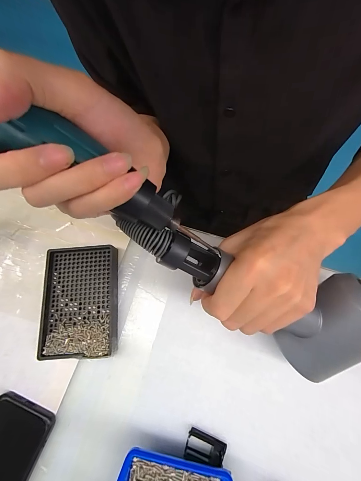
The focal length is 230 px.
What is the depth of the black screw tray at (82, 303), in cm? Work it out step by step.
Opposite edges: (78, 247), (78, 358)
True size ~ 14.8 cm
Apparent size = 358 - 247 = 111 px
Depth = focal length * true size / apparent size = 230 * 14.8 / 111 = 30.7 cm
